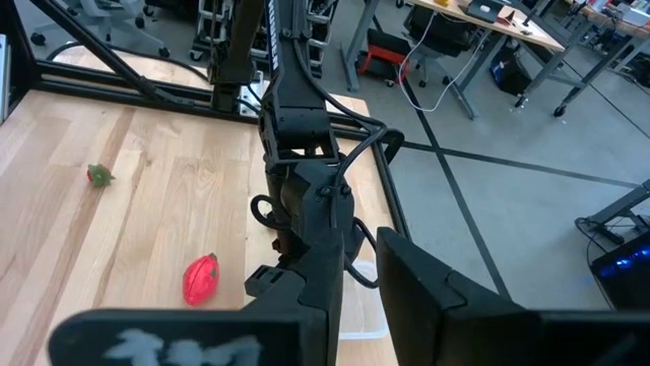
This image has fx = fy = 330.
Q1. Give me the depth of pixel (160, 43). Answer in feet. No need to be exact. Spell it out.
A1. seven feet

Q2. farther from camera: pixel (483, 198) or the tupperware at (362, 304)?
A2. pixel (483, 198)

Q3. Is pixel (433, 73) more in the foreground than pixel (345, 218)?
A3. nope

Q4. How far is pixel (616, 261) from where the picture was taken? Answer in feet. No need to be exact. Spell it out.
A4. seven feet

